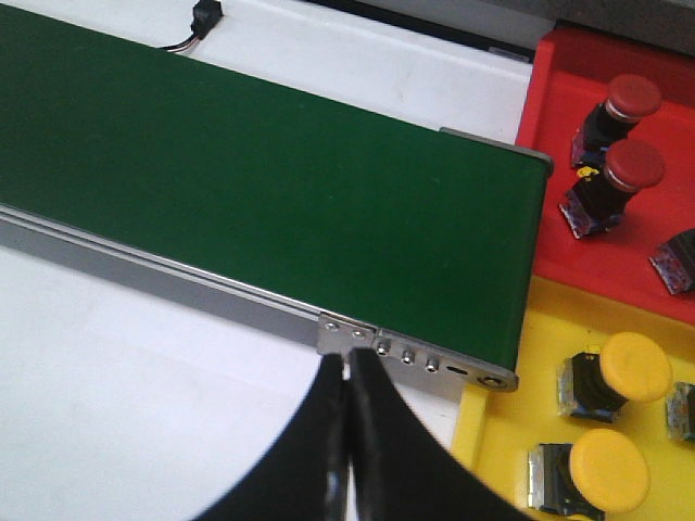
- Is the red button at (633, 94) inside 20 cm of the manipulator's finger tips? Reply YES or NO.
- NO
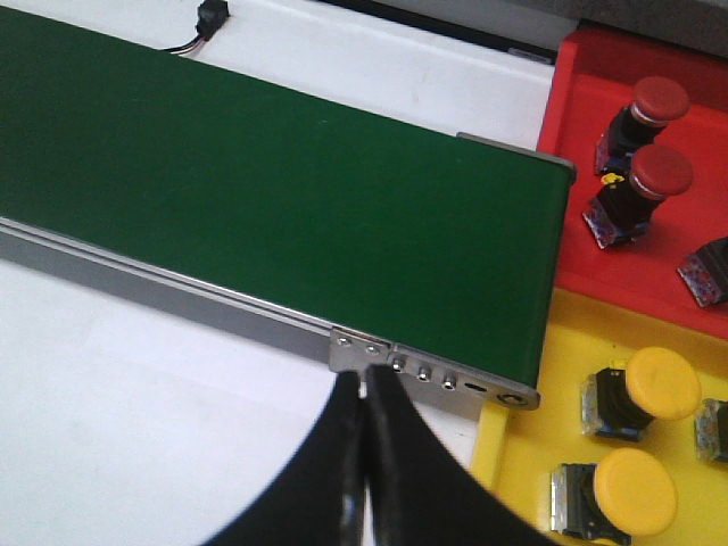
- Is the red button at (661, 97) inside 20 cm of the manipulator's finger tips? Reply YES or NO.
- NO
